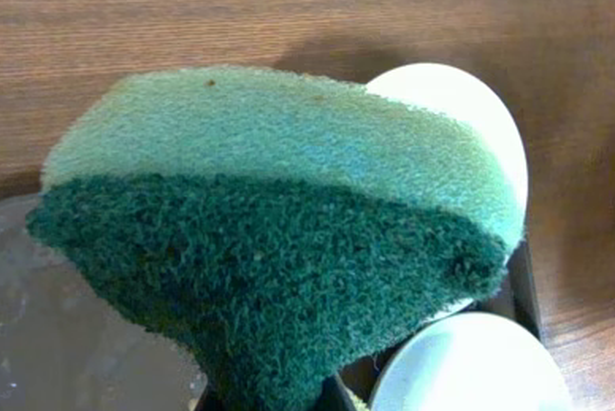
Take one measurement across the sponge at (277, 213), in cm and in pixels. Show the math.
Physical size ≈ 4.4 cm
Edges: (170, 339), (378, 97)
Size in pixels = √((378 - 170)² + (339 - 97)²) = 319 px
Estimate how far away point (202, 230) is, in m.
0.06
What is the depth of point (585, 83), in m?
0.48
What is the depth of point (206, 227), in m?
0.06
